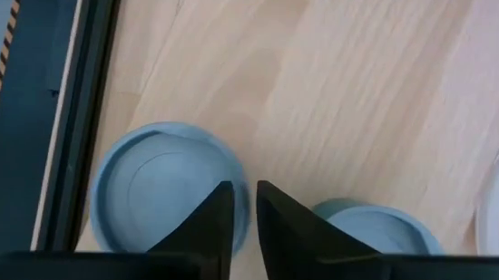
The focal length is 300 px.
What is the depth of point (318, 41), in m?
0.17
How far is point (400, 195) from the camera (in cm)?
15.9
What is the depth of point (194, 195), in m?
0.12
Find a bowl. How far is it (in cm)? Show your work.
Pixel: (168, 163)
Opposite edges: (92, 187), (246, 187)
Size in pixels = 246 - 92 = 154 px
Actual size ≈ 5.8 cm
Depth = focal length × actual size / size in pixels = 300 × 5.8 / 154 = 11.3 cm
